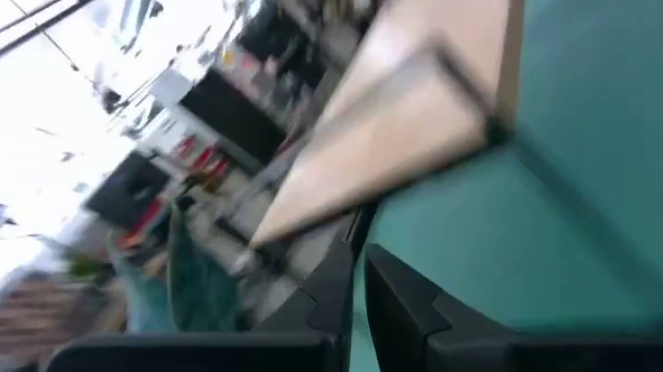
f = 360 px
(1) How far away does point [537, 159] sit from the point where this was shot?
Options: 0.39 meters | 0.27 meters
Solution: 0.27 meters
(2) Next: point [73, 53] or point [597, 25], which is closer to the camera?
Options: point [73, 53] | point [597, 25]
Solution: point [597, 25]
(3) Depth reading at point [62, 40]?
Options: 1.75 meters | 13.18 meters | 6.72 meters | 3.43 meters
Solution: 3.43 meters
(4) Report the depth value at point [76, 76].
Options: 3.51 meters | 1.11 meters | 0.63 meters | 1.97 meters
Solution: 3.51 meters
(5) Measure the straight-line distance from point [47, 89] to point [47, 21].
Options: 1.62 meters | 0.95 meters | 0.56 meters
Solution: 0.95 meters
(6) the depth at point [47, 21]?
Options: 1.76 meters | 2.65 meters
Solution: 2.65 meters
